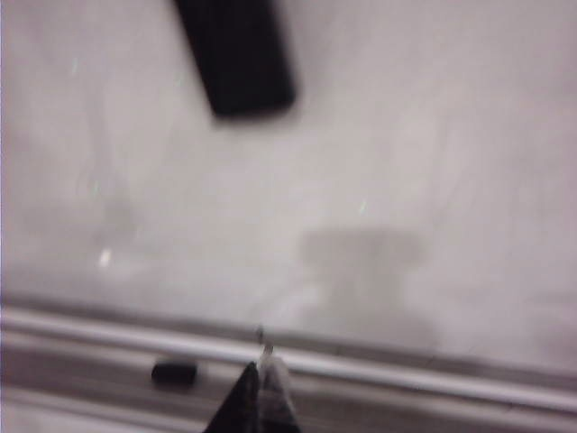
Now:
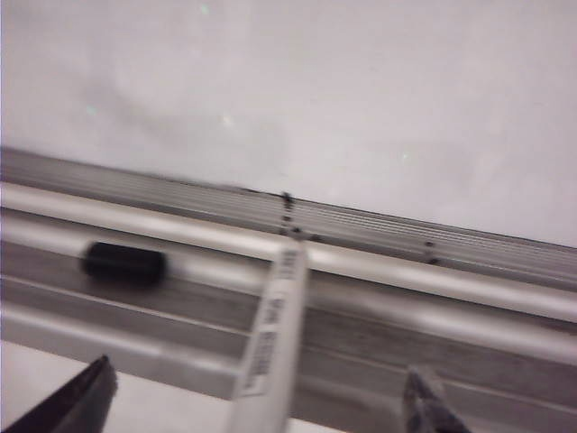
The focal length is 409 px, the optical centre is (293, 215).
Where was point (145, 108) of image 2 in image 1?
[179, 288]
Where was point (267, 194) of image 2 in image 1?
[249, 326]
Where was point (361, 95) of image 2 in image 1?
[291, 283]
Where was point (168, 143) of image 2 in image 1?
[192, 304]
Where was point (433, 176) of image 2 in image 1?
[333, 317]
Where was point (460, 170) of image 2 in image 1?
[345, 314]
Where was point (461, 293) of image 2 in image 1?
[356, 372]
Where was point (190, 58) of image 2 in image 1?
[203, 267]
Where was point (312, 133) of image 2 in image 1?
[269, 299]
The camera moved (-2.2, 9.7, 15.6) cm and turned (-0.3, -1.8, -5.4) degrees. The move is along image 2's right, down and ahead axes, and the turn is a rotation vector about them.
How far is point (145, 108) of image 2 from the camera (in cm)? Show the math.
In image 1: (179, 288)
Lens distortion: small
With the camera's turn undone = (179, 288) rotated by (0.3, 1.8, 5.4) degrees = (187, 275)
Shift in y = 275 - 108 = 167 px
Pixels from centre = 275 - 215 = 60 px
Depth = (focal length * move down - pixels from centre * move ahead) / shift = (409 * 9.7 - 60 * 15.6) / 167 = (3967.3 - 936) / 167 = 3031.3 / 167 = 18.2 cm
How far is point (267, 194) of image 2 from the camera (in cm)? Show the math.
In image 1: (249, 326)
Lens distortion: small
With the camera's turn undone = (249, 326) rotated by (0.3, 1.8, 5.4) degrees = (252, 319)
Shift in y = 319 - 194 = 125 px
Pixels from centre = 319 - 215 = 104 px
Depth = (focal length * move down - pixels from centre * move ahead) / shift = (409 * 9.7 - 104 * 15.6) / 125 = (3967.3 - 1622.4) / 125 = 2344.9 / 125 = 18.8 cm
